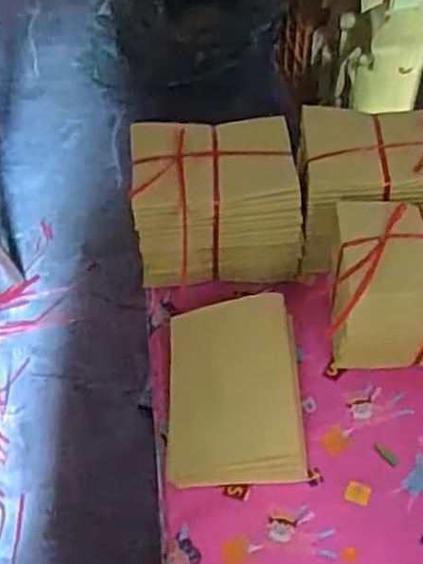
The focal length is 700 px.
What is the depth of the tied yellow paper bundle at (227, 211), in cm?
75.3
